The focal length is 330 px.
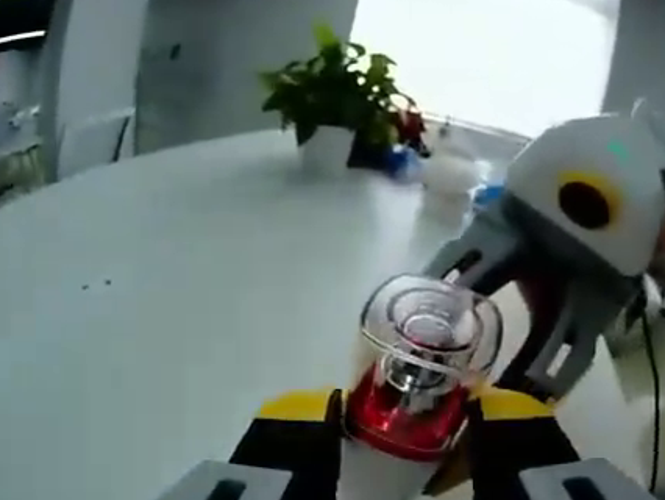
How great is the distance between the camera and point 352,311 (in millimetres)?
356

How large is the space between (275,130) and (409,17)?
4.130 ft

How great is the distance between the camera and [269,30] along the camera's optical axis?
2.048 m

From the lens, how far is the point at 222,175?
2.496ft

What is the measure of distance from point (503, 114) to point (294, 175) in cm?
163.7

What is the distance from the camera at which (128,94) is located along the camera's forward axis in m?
2.066

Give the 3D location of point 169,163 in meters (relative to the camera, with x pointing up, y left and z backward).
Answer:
(0.237, 0.470, -0.831)

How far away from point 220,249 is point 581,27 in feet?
7.551

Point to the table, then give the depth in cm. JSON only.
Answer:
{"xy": [142, 286], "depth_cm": 34.8}

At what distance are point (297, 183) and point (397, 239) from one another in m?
0.321

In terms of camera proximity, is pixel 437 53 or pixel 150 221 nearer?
pixel 150 221

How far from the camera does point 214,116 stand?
8.051 feet

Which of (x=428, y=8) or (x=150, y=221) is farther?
(x=428, y=8)

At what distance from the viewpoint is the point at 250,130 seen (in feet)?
7.927

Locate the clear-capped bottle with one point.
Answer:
(411, 380)

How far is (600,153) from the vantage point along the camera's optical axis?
0.284 ft

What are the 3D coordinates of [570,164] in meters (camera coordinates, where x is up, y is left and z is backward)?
(0.032, -0.086, -0.095)

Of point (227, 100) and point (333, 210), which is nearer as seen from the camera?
point (333, 210)

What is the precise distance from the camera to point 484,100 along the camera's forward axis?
1782 millimetres
